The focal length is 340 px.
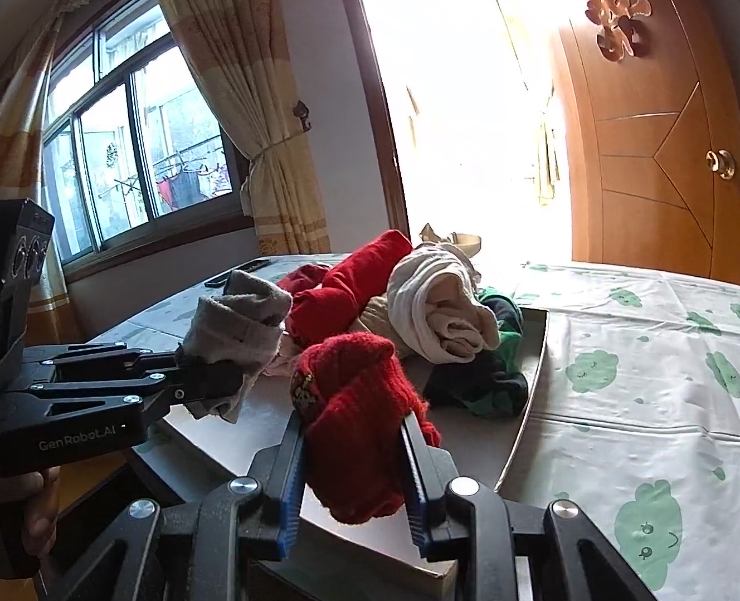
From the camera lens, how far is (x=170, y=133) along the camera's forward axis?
136.3 centimetres

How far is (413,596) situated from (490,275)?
44.8 centimetres

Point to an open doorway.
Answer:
(457, 115)

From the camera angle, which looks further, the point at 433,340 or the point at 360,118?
the point at 360,118

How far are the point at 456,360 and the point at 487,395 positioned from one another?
0.03 m

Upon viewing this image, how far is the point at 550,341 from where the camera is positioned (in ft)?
0.97

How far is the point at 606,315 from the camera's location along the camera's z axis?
0.32m

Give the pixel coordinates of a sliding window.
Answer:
(134, 143)

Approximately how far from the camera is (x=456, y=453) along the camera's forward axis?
19.0 cm

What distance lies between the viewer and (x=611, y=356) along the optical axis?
249 millimetres

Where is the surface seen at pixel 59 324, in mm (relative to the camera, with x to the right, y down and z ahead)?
(-1790, 82, 1382)

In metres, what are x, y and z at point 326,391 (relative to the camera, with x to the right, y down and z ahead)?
(-0.014, 0.029, 0.105)

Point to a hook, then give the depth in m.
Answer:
(302,113), 1.178 m

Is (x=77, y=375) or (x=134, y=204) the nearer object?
(x=77, y=375)

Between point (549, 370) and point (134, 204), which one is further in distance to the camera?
point (134, 204)

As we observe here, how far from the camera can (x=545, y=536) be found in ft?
0.19

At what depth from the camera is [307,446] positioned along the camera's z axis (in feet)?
0.32

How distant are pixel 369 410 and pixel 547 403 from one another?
0.590ft

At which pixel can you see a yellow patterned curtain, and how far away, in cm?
(257, 115), 112.3 cm

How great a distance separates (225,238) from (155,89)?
990 mm

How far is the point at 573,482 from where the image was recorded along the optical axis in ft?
0.49
